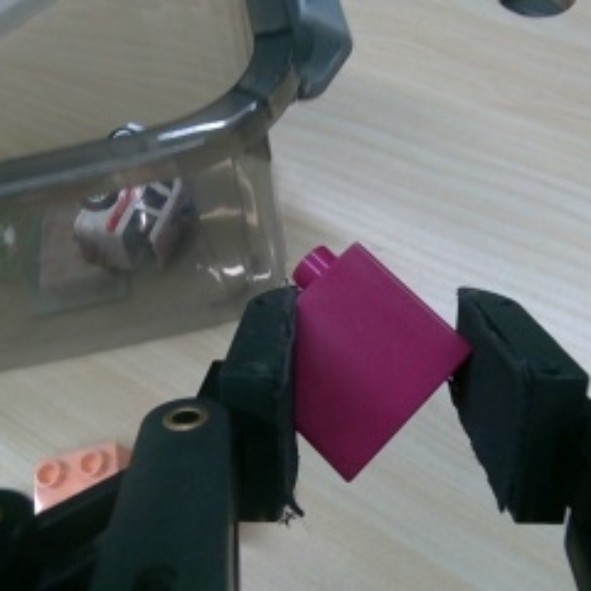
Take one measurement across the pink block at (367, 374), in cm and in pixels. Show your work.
Real span ≈ 2.7 cm
Opposite edges: (297, 309), (411, 415)
Apparent span = √((411 - 297)² + (415 - 309)²) = 156 px
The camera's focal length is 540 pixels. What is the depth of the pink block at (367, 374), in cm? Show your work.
Depth = focal length × real span / apparent span = 540 × 2.7 / 156 = 9.3 cm
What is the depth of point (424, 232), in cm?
26.0
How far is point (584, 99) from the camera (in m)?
0.29
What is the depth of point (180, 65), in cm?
32.9
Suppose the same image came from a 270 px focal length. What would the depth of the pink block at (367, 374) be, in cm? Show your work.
Depth = focal length × real span / apparent span = 270 × 2.7 / 156 = 4.7 cm
